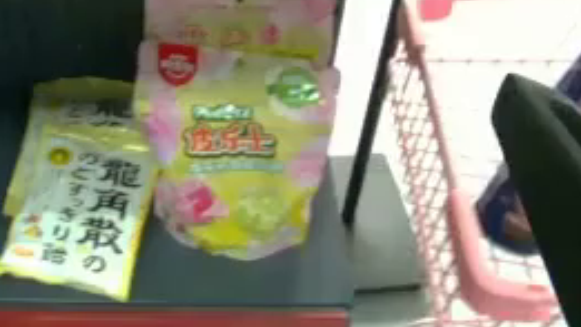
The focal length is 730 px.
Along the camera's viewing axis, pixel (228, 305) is 0.671 metres out.
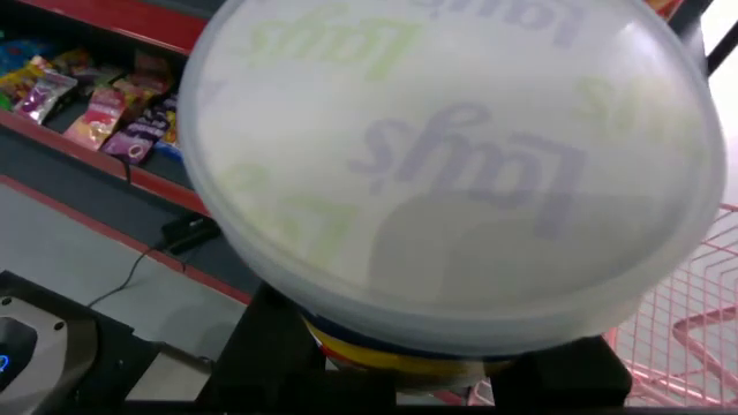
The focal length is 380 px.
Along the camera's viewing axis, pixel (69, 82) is 0.939 metres out.
